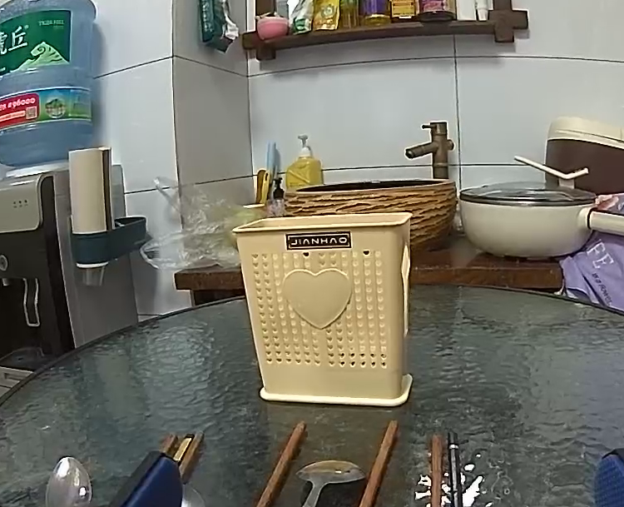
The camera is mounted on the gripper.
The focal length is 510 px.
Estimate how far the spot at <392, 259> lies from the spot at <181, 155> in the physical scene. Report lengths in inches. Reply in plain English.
Measured point to point, the spot at <181, 155> and the spot at <392, 259> are 33.9 in apart.
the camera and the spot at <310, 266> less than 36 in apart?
Yes
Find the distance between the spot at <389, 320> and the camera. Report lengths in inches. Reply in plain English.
Measured from the camera, the spot at <389, 320> is 16.0 in away.
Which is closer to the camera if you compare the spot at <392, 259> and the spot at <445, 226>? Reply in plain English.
Checking the spot at <392, 259> against the spot at <445, 226>, the one with less depth is the spot at <392, 259>.
